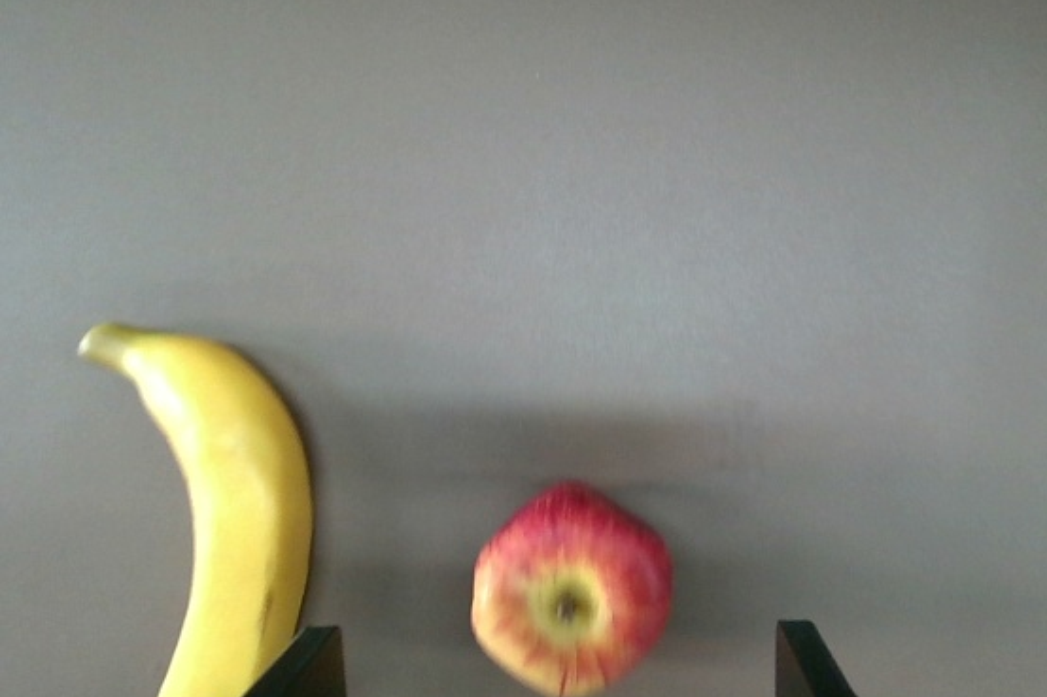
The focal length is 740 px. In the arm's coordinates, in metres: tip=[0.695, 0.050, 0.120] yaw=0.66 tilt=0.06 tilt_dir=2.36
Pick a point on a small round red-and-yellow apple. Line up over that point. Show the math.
Small round red-and-yellow apple: pixel (571, 588)
Going straight down, the gripper lands at: (584, 533)
Error right in the picture ≈ -0.005 m
Error up in the picture ≈ -0.018 m
Picture right, in the arm's axes = (cos(yaw), sin(yaw)) = (cos(0.66), sin(0.66)) = (0.790, 0.613)
Picture up, in the arm's axes = (-sin(yaw), cos(yaw)) = (-0.613, 0.790)
Move = error right · picture right + error up · picture up = -0.005 · (0.790, 0.613) + (-0.018) · (-0.613, 0.790) = (0.007, -0.017) m
Goal = tip + move = (0.695, 0.050) + (0.007, -0.017) = (0.702, 0.033) m
Distance to move = √(0.007² + (-0.017)²) = 0.018 m
Lined up already (within 0.02 m)? 0.018 < 0.02, so yes
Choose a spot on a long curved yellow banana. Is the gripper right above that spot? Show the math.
Long curved yellow banana: pixel (223, 527)
Going straight down, the gripper lands at: (584, 533)
Error right in the picture ≈ -0.132 m
Error up in the picture ≈ 0.003 m
Picture right, in the arm's axes = (cos(yaw), sin(yaw)) = (cos(0.66), sin(0.66)) = (0.790, 0.613)
Picture up, in the arm's axes = (-sin(yaw), cos(yaw)) = (-0.613, 0.790)
Move = error right · picture right + error up · picture up = -0.132 · (0.790, 0.613) + 0.003 · (-0.613, 0.790) = (-0.106, -0.079) m
Goal = tip + move = (0.695, 0.050) + (-0.106, -0.079) = (0.589, -0.029) m
Distance to move = √((-0.106)² + (-0.079)²) = 0.132 m
Lined up (within 0.02 m)? 0.132 ≥ 0.02, so no
